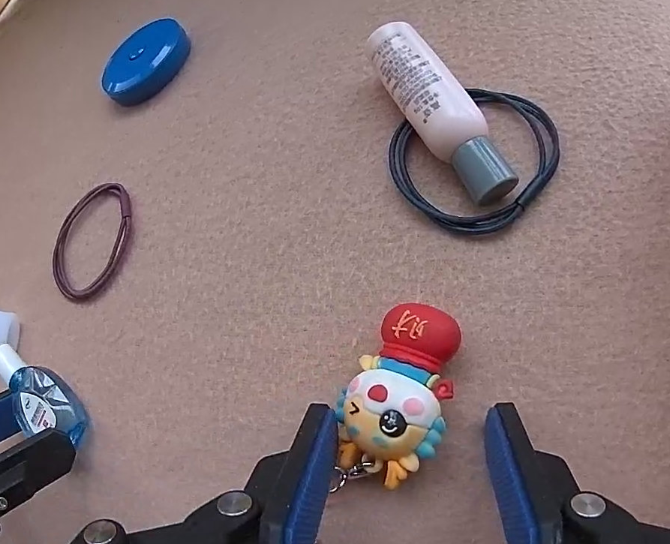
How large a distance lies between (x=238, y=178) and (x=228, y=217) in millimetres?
15

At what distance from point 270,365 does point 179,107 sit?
125mm

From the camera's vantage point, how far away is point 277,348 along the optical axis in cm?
14.3

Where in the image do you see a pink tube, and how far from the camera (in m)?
(431, 100), 0.132 m

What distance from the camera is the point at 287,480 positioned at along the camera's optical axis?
0.278ft

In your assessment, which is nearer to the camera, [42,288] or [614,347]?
[614,347]

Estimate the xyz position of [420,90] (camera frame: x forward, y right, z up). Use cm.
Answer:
(13.4, 2.5, 5.7)

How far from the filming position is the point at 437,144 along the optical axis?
0.439ft

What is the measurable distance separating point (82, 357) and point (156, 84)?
0.415 ft

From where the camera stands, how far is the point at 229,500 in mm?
78

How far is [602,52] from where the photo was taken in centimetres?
14.0

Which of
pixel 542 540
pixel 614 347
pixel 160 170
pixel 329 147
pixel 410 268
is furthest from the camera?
pixel 160 170

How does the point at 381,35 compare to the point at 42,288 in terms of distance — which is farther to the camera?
the point at 42,288

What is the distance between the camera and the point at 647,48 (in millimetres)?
135

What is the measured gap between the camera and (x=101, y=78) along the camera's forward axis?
207 mm

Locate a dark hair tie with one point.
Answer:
[532, 167]

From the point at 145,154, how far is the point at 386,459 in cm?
16.1

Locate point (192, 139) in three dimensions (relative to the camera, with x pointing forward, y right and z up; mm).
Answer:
(182, -61, 55)

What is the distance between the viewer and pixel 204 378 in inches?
5.80
